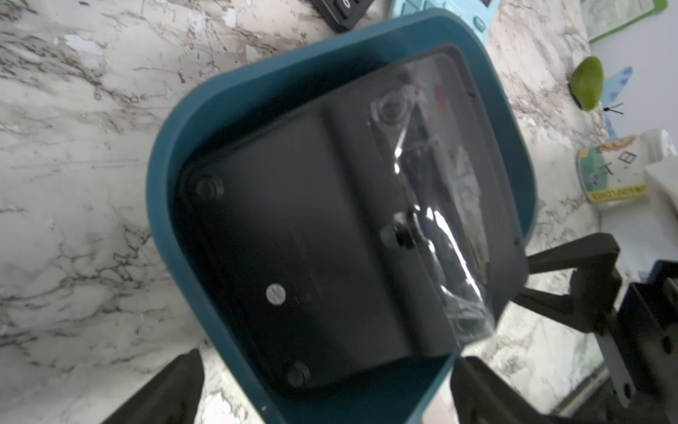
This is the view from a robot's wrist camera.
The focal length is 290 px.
distance from camera to pixel (x=270, y=277) - 11.9 cm
distance from camera to pixel (x=337, y=268) - 11.8 cm
distance from camera to pixel (x=596, y=96) - 45.5 cm
distance from camera to pixel (x=646, y=109) - 56.0 cm
distance from camera to pixel (x=318, y=308) - 12.0 cm
distance from camera to pixel (x=206, y=114) - 10.0 cm
